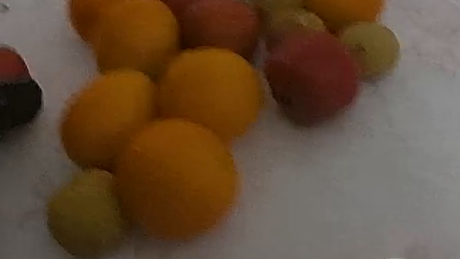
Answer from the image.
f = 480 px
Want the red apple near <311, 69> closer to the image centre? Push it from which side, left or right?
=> right
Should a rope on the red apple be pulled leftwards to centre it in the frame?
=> yes
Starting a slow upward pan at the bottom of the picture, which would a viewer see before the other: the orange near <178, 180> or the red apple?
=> the orange
